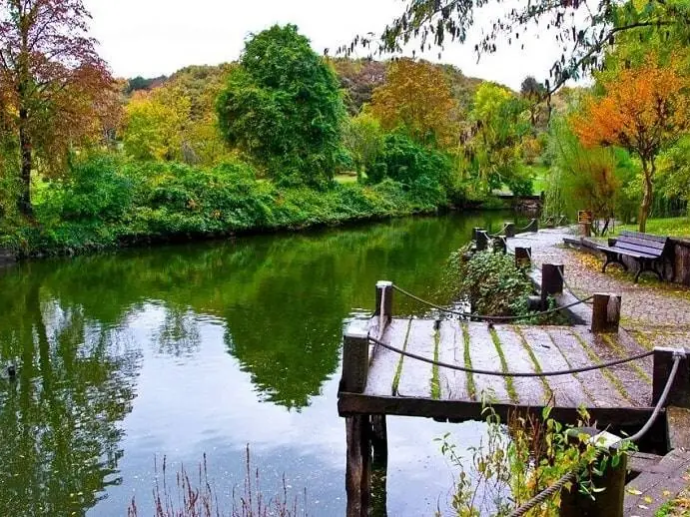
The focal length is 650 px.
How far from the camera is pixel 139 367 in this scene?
459 inches

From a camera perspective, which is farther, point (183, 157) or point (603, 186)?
point (183, 157)

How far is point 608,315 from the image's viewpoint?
851 cm

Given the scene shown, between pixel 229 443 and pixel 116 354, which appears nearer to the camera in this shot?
pixel 229 443

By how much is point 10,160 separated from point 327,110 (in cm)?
2132

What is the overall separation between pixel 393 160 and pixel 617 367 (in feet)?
143

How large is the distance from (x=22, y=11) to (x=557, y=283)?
76.9 feet

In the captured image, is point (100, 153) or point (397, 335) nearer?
point (397, 335)

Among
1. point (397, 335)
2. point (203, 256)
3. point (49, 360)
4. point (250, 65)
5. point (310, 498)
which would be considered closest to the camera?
point (310, 498)

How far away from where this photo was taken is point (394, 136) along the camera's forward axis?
165ft

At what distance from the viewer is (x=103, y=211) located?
28.9 metres

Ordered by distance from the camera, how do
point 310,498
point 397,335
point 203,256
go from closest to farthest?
1. point 310,498
2. point 397,335
3. point 203,256

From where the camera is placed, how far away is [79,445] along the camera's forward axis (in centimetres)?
838

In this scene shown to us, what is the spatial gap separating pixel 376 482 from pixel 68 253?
2254 cm

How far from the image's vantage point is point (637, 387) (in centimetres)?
643

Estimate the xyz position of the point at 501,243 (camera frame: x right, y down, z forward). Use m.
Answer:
(4.53, -0.45, 18.81)

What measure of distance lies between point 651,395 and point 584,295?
6029 mm

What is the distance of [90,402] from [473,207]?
47.7 metres

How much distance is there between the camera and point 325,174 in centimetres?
4215

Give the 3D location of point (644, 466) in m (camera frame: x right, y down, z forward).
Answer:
(2.28, 1.59, 4.96)

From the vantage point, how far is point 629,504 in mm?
4269

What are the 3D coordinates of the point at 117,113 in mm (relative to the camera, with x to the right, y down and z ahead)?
(-9634, -6150, 27479)

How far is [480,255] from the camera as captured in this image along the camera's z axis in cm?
1866
